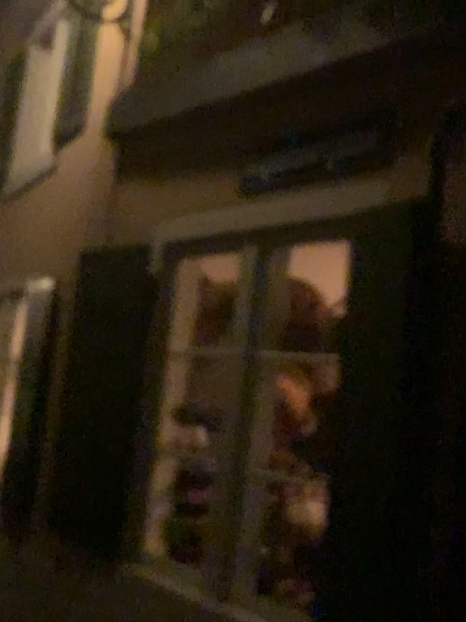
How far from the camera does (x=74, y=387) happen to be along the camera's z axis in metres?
4.76

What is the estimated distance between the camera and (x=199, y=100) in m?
4.13

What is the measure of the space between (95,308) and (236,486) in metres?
1.39

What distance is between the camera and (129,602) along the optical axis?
4.14 meters

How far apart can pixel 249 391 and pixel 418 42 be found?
153 cm

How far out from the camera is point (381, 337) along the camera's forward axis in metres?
2.98

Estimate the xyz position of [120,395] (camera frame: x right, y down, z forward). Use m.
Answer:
(-0.55, 0.41, 4.45)

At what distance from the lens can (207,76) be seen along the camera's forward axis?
406 centimetres

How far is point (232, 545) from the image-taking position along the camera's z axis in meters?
3.79

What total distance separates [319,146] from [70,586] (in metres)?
2.55

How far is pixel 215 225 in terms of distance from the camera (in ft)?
13.4

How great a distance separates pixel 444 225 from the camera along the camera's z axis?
2.96 m

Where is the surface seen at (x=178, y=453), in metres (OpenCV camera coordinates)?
(-0.27, 0.69, 4.42)

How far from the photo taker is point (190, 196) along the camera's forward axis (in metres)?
4.29

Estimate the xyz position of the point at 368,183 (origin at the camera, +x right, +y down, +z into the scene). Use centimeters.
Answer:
(50, -47, 331)
